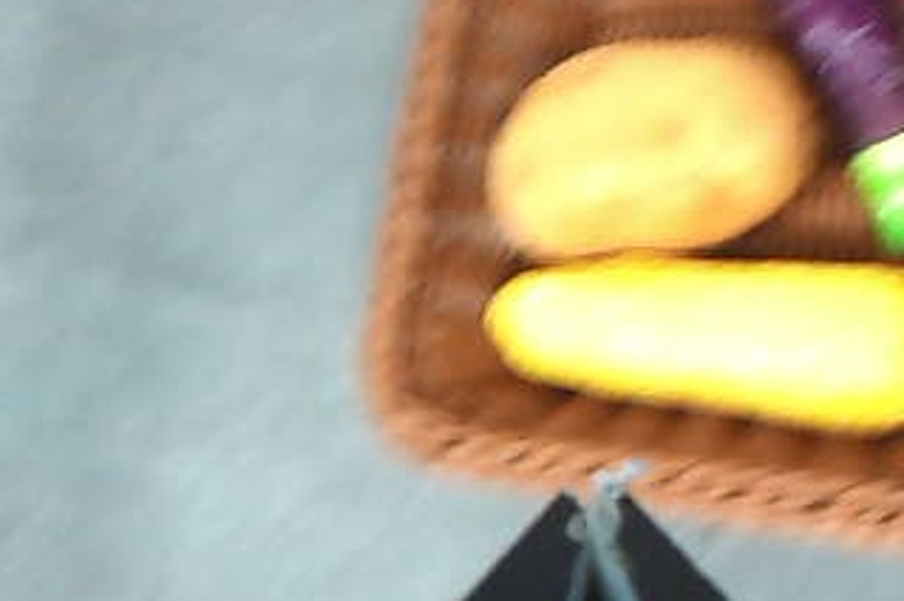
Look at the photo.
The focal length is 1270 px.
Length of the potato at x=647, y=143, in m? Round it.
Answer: 0.09
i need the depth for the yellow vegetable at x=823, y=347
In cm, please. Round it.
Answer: 34
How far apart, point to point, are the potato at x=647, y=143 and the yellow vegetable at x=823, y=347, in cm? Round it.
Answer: 7
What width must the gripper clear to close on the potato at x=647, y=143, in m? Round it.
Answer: 0.06
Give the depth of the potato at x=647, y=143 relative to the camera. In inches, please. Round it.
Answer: 13
